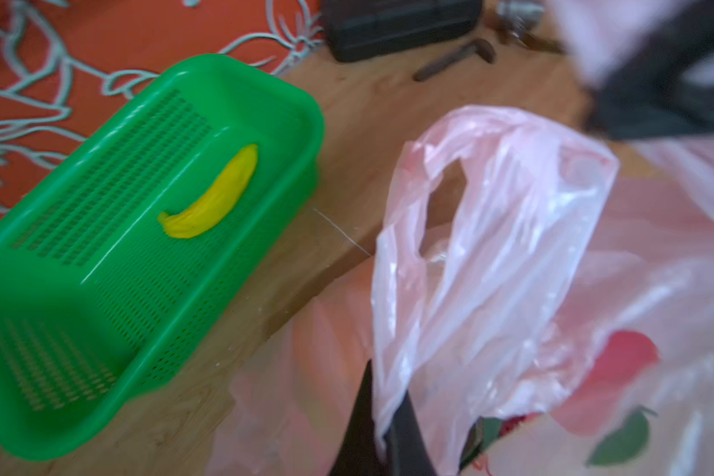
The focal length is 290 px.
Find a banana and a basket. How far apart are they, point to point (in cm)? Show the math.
Banana: pixel (187, 224), depth: about 35.6 cm
Basket: pixel (95, 299), depth: about 36.5 cm
Gap across the image: about 15.1 cm
Depth gap = 36.5 - 35.6 = 0.9 cm
Distance = sqrt(gap across the image^2 + depth gap^2) = sqrt(15.1^2 + 0.9^2) = 15.1 cm
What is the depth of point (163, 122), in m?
0.390
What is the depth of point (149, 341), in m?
0.237
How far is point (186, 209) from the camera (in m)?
0.401
